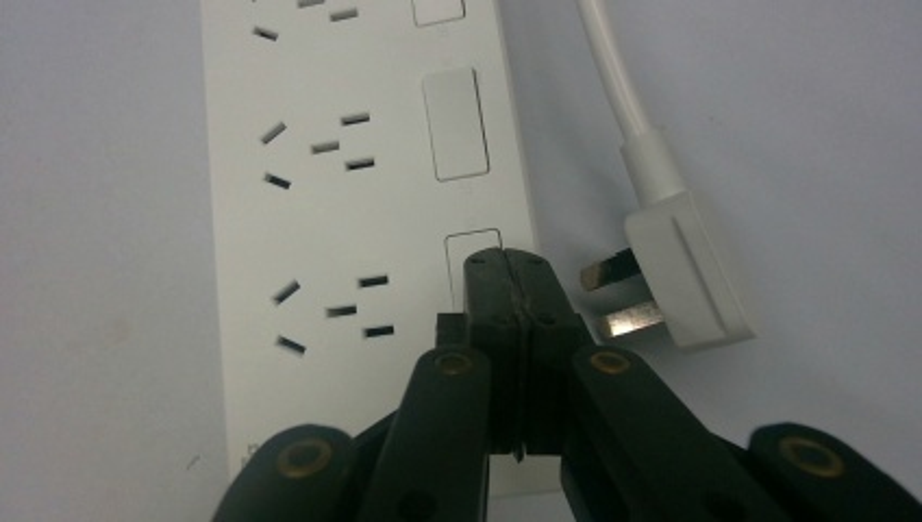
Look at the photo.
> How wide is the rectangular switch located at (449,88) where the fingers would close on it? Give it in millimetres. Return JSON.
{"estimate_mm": 14}
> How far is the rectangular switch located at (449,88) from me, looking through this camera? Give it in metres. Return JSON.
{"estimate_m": 0.124}
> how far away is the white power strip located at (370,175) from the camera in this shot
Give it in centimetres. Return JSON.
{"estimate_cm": 12.4}
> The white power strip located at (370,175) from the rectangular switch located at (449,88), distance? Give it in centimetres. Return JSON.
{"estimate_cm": 3.1}
